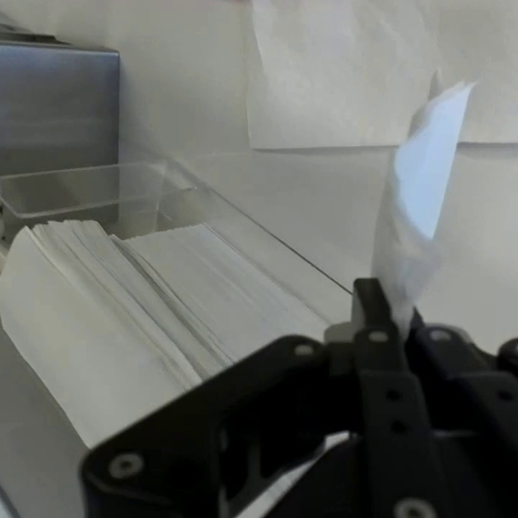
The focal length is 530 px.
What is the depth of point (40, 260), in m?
0.322
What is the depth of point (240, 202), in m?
0.421
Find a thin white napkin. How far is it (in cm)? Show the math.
Location: (427, 157)
Edges: (382, 196), (442, 208)
Size in the image = √((442 - 382)² + (208 - 196)²) = 61 px
Real size ≈ 1.8 cm
Depth = focal length · real size / size in the image = 530 · 1.8 / 61 = 15.6 cm
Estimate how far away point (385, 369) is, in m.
0.109
